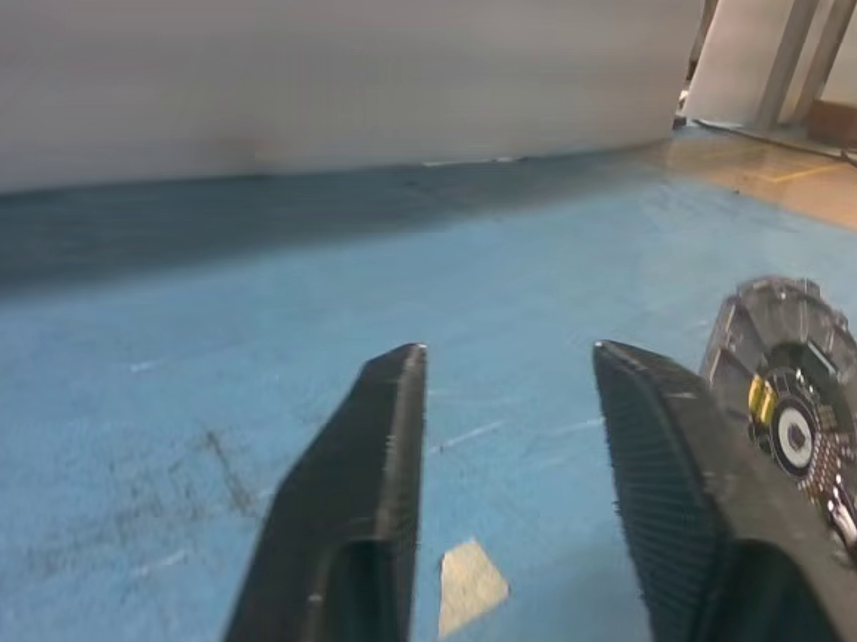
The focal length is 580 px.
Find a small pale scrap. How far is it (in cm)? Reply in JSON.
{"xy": [470, 586], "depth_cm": 19.1}
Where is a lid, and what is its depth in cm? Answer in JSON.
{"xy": [808, 414], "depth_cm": 17.4}
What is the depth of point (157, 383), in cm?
27.4
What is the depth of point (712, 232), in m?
0.542
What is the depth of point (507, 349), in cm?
32.7
